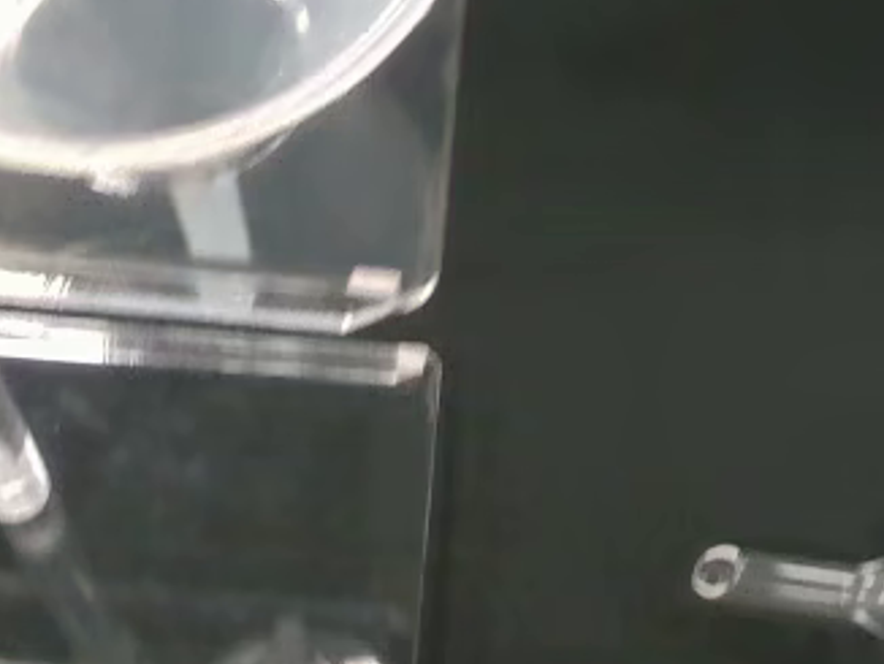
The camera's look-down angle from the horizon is 61 degrees.
